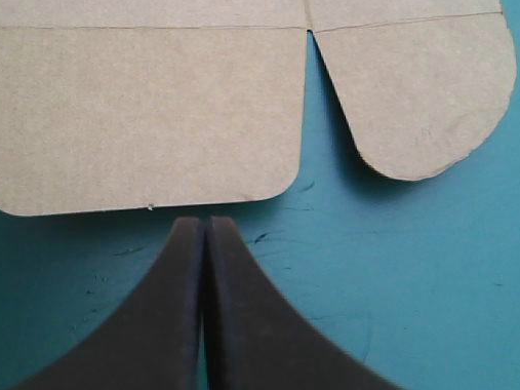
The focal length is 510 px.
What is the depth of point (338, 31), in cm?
26.5
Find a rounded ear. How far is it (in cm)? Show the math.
Position in the image: (425, 93)
Opposite edges: (341, 108), (512, 90)
Size in the image = sqrt((512 - 341)^2 + (108 - 90)^2) = 172 px
Physical size: about 8.3 cm
Distance from the camera = focal length * physical size / size in the image = 510 * 8.3 / 172 = 24.6 cm
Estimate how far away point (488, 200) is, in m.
0.23
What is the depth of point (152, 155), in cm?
22.0
